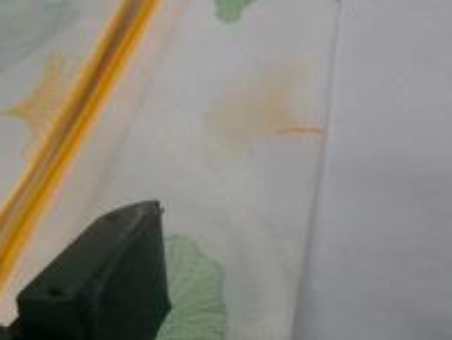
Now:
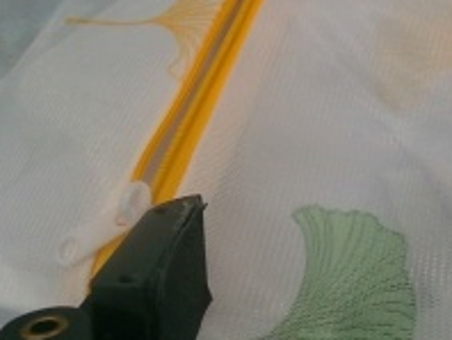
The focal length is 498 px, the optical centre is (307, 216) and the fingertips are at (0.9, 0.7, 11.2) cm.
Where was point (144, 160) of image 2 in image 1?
out of view
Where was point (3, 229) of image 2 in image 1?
out of view
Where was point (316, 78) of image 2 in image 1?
[158, 153]
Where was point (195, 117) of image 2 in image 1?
[42, 191]
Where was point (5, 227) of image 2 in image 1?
out of view
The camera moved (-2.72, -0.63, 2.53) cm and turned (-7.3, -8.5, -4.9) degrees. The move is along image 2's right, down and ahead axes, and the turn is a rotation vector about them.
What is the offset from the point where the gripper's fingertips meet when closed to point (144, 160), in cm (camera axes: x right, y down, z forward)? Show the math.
In image 1: out of view, so can't triangulate
Depth by eye ~ 14.9 cm
Right of the camera = (x - centre x) * depth / focal length = (144 - 307) * 14.9 / 498 = -4.9 cm
Down from the camera = (y - centre y) * depth / focal length = (160 - 216) * 14.9 / 498 = -1.7 cm
From the fingertips = (right, down, depth) - fingertips = (-4.9, -1.7, 14.9) - (0.9, 0.7, 11.2) = (-5.8, -2.4, 3.7) cm
Between the fingers? no
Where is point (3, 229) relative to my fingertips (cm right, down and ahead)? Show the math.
In image 1: out of view, so can't triangulate
Depth by eye ~ 14.9 cm
Right of the camera = (x - centre x) * depth / focal length = (3 - 307) * 14.9 / 498 = -9.1 cm
Down from the camera = (y - centre y) * depth / focal length = (229 - 216) * 14.9 / 498 = 0.4 cm
From the fingertips = (right, down, depth) - fingertips = (-9.1, 0.4, 14.9) - (0.9, 0.7, 11.2) = (-10.0, -0.3, 3.7) cm
Between the fingers? no
